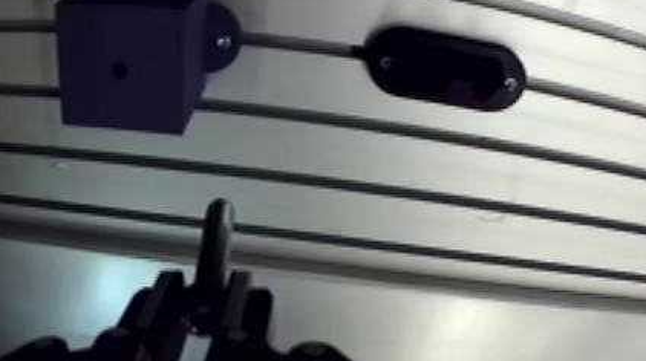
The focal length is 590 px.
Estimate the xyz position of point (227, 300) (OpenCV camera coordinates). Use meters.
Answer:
(-0.026, 0.032, 0.153)

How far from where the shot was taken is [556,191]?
418 mm

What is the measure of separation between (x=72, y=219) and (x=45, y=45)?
147 mm

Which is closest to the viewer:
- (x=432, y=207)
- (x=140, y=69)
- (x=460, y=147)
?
(x=140, y=69)

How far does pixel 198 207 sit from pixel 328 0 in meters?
0.182

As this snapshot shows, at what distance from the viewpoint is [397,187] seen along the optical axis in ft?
1.406

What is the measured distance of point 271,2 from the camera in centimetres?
35.2

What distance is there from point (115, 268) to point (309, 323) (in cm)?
16.7

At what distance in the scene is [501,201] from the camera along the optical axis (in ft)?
1.390

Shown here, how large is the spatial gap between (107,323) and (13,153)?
175 mm

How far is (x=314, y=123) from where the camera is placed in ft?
1.299

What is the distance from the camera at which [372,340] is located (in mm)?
488

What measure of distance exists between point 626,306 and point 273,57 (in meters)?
0.373

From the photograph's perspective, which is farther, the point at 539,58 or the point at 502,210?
the point at 502,210

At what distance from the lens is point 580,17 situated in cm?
35.3

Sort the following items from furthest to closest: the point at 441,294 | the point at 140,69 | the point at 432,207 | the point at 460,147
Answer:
the point at 441,294, the point at 432,207, the point at 460,147, the point at 140,69

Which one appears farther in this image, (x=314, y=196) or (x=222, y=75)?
(x=314, y=196)

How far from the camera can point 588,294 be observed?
18.55 inches

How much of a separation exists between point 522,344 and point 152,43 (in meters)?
0.396

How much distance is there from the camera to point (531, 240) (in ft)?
1.453

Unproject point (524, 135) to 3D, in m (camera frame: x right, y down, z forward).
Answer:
(0.141, -0.033, 0.395)

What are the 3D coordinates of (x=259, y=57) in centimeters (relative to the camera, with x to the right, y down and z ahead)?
(-4.0, -8.0, 37.2)

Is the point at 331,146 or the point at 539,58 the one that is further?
the point at 331,146
